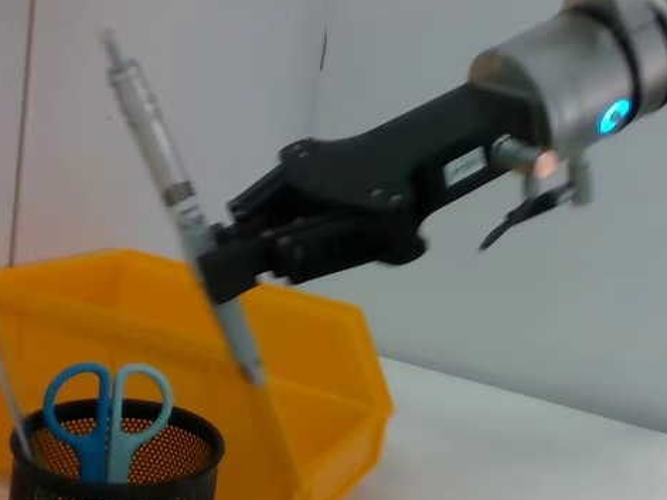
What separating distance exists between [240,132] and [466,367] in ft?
1.05

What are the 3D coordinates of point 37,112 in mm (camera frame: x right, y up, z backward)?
(-173, 80, -520)

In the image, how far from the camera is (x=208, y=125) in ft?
2.30

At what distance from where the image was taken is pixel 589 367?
80.6 cm

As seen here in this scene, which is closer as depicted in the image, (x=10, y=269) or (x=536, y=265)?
(x=10, y=269)

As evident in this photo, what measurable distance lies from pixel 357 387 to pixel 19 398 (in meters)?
0.20

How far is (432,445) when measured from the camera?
2.130 feet

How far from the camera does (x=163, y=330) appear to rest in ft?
1.45

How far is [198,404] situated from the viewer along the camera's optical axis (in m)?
0.44

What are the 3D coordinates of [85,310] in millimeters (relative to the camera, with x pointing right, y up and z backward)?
(-130, -32, -460)

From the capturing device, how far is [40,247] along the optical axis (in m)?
0.55

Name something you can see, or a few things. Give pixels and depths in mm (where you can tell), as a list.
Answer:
- yellow bin [206,383]: 440 mm
- tilted pen [179,199]

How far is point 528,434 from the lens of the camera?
0.70m

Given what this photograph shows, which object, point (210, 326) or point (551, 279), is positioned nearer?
point (210, 326)

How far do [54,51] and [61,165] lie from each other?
69mm

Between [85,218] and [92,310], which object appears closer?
[92,310]

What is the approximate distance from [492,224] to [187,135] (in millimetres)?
311

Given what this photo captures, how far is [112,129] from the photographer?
0.59 metres
